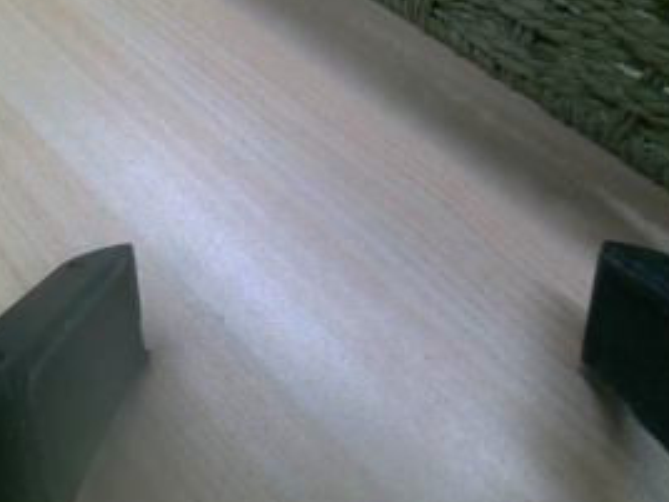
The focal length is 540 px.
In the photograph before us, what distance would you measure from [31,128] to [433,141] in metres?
0.09

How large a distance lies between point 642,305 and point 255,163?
0.08m

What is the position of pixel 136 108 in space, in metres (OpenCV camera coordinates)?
(-0.048, -0.034, 0.128)

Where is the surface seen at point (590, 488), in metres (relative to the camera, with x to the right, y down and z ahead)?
(0.042, 0.039, 0.092)

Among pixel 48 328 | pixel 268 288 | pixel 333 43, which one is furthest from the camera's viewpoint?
pixel 333 43

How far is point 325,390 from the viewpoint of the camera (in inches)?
3.89

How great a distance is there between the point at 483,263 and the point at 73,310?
3.00 inches

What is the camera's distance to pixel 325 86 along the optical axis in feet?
0.43

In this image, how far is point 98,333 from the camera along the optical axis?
72 mm

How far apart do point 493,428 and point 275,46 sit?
102mm

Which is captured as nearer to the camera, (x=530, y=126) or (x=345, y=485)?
(x=345, y=485)

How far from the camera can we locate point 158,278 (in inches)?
4.26

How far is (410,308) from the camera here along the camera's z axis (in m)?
0.11

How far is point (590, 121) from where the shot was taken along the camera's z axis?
0.12m

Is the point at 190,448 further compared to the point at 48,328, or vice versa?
the point at 190,448

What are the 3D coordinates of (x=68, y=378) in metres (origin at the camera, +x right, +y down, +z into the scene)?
(-0.032, 0.015, 0.065)

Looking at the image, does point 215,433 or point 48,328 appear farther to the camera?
point 215,433

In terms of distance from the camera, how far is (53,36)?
139 mm

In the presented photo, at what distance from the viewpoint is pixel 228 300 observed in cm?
10.6

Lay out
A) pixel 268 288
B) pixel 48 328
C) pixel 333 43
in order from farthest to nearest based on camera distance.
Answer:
pixel 333 43, pixel 268 288, pixel 48 328

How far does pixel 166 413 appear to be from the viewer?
0.316 feet
